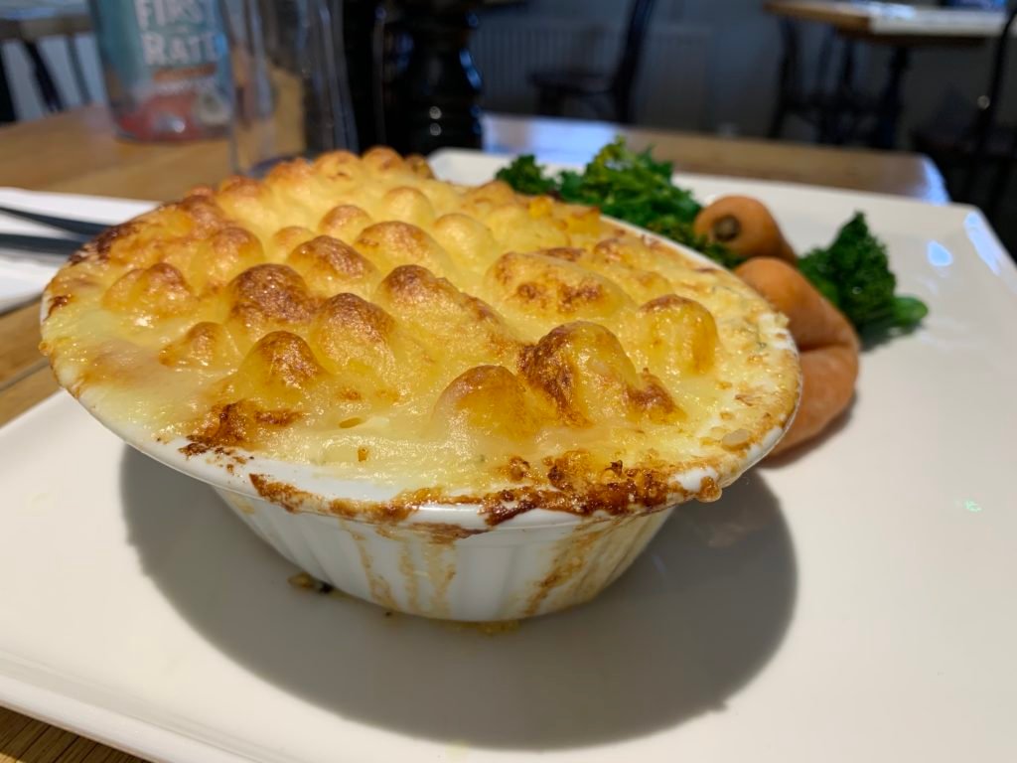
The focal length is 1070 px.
Estimate depth: the white ramekin located at (429, 536). (in millimeters) No need to be exact.
Answer: 194
Estimate depth: the orange carrot located at (813, 345). (in millimeters) No need to be exact.
Answer: 312
Estimate depth: the green broccoli floret located at (630, 187). (in millimeters) No need to be exact.
Answer: 357
Estimate depth: the ceramic pie dish located at (423, 378). (in millimeters) No need to be exact.
Answer: 200
Could you work out the distance between the ceramic pie dish located at (423, 378) and the green broccoli floret located at (630, 187)? (in millimeters) No need to be exact.
Answer: 179
